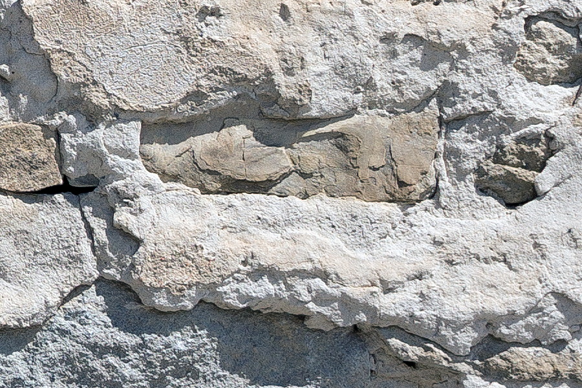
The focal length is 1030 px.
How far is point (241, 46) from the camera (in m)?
1.081
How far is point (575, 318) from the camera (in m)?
1.138
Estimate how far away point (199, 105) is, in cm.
108.8
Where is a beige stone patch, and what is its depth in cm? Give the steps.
Position in the image: (306, 158)
Edges: (143, 158), (432, 156)
Apparent span = √((432 − 143)² + (158 − 156)²) = 289 px
Physical span ≈ 31.5 cm
Depth = focal length × physical span / apparent span = 1030 × 31.5 / 289 = 112.3 cm
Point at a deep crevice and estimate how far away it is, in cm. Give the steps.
Position in the image: (61, 189)
Edges: (8, 191), (96, 187)
Apparent span = √((96 − 8)² + (191 − 187)²) = 88 px
Physical span ≈ 9.4 cm
Depth = focal length × physical span / apparent span = 1030 × 9.4 / 88 = 110.0 cm
